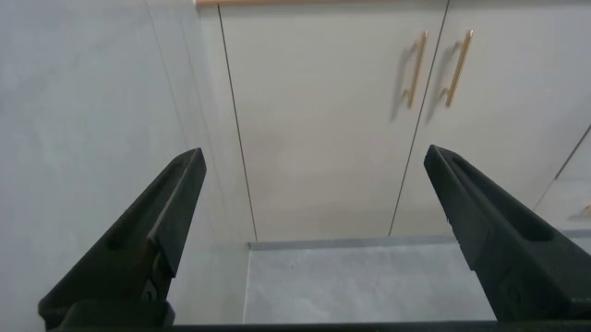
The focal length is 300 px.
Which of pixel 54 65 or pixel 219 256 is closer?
pixel 54 65

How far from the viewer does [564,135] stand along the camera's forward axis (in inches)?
27.16

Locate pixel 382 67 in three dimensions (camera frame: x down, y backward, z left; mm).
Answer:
(-192, -571, -166)

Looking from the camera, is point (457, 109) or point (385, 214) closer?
point (457, 109)

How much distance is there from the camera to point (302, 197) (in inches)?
30.28

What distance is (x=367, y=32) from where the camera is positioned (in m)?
0.527

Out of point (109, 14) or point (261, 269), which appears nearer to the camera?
point (109, 14)

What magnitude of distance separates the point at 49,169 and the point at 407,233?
0.878 meters

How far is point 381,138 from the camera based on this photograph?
2.216ft

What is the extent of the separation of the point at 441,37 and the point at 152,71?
49.0 centimetres

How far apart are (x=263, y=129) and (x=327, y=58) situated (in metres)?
0.192

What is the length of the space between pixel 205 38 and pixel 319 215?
0.514 m

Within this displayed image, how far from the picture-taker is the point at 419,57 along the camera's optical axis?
54.6 centimetres

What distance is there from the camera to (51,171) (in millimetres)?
189

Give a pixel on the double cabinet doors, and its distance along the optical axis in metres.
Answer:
(370, 120), 0.642 metres

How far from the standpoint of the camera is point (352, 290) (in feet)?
2.912

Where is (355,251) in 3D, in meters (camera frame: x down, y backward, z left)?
(0.268, -0.971, -0.195)

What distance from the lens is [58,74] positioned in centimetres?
19.4
